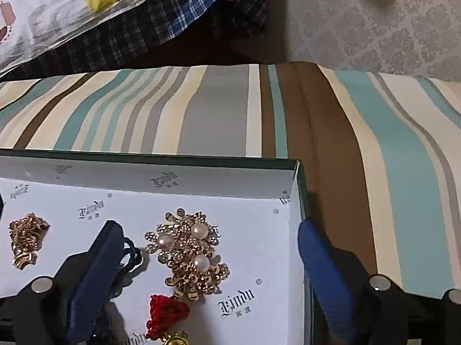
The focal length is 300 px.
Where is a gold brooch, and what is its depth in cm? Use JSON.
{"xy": [184, 242], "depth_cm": 15.8}
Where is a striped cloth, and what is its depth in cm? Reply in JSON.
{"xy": [447, 186], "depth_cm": 15.4}
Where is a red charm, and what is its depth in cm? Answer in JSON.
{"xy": [168, 310], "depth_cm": 13.1}
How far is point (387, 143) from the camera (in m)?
0.183
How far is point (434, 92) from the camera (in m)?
0.255
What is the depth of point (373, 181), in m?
0.166
